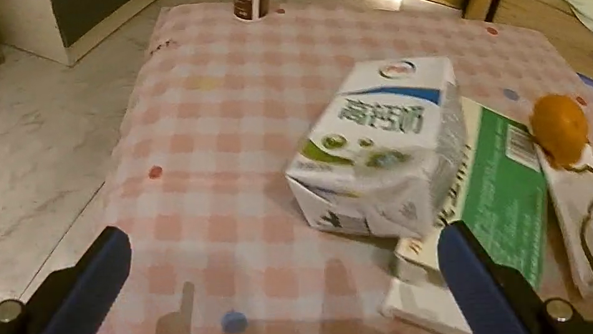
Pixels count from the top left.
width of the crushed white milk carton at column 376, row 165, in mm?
Something like 80 millimeters.
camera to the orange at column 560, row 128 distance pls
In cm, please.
Roughly 18.7 centimeters.
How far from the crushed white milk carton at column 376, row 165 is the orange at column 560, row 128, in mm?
It comes to 127 millimeters.
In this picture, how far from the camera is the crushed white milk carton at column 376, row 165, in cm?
It's 16.6 centimeters away.
